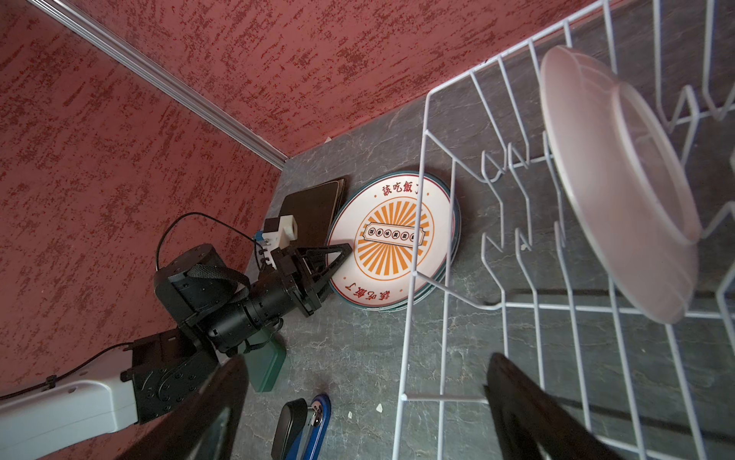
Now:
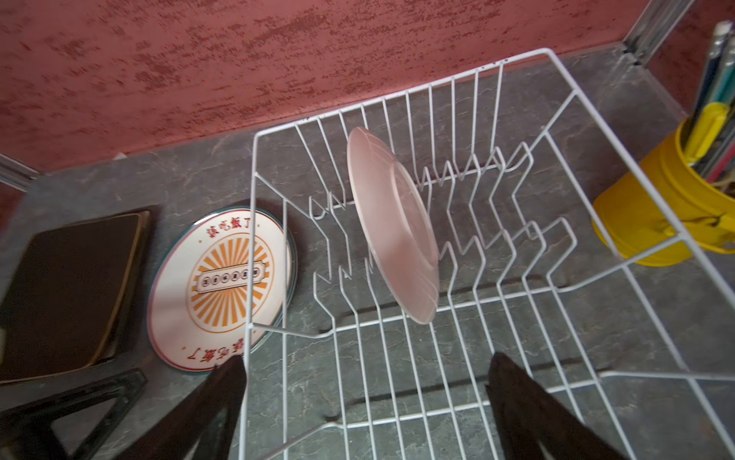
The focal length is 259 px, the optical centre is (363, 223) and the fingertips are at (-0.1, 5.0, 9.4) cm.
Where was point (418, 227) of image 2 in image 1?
[660, 182]
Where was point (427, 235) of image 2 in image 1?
[678, 197]
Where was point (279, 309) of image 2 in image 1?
[441, 264]
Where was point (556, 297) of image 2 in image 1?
out of view
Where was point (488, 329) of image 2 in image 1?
out of view
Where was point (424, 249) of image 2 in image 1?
[671, 212]
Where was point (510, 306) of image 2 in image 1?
out of view
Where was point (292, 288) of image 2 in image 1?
[456, 252]
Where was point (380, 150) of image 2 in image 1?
[593, 73]
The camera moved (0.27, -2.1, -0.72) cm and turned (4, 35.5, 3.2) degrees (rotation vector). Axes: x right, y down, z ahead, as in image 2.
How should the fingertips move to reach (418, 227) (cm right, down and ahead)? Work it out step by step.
In image 1: (660, 182)
Lens distortion: small, but non-square pixels can throw off triangulation
Depth by eye ≈ 22.8 cm
Right of the camera = (x - centre x) * depth / focal length = (418 - 363) * 22.8 / 259 = 4.8 cm
Down from the camera = (y - centre y) * depth / focal length = (227 - 223) * 22.8 / 259 = 0.4 cm
From the fingertips = (right, down, depth) - fingertips = (4.8, 0.4, 22.8) - (-0.1, 5.0, 9.4) = (4.9, -4.6, 13.4) cm
Between the fingers? no
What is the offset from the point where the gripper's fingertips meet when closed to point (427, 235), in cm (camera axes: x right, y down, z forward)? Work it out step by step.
In image 1: (678, 197)
Lens distortion: small
With the camera's turn undone = (678, 197) rotated by (-4, -35.5, -3.2) degrees = (431, 213)
Disparity in y = 213 - 235 = -22 px
Pixels from centre = 213 - 223 = -10 px
Depth = (focal length * move down - pixels from centre * move ahead) / disparity = (259 * (-2.1) - (-10) * (-0.72)) / (-22) = (-543.9 - 7.2) / (-22) = -551.1 / (-22) = 25.1 cm
Right of the camera = (x - centre x) * depth / focal length = (427 - 363) * 25.1 / 259 = 6.2 cm
Down from the camera = (y - centre y) * depth / focal length = (235 - 223) * 25.1 / 259 = 1.2 cm
From the fingertips = (right, down, depth) - fingertips = (6.2, 1.2, 25.1) - (-0.1, 5.0, 9.4) = (6.3, -3.8, 15.7) cm
Between the fingers? no
